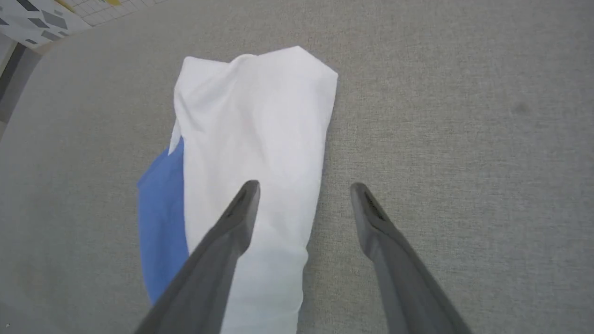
Prompt: white cloth visible? True or false?
Response: True

Prompt: the depth at the spot at x=357, y=91, in cm?
Response: 19.8

Prompt: Check whether the distance from the camera to the spot at x=438, y=206 is below 30 cm. True or false?
Response: True

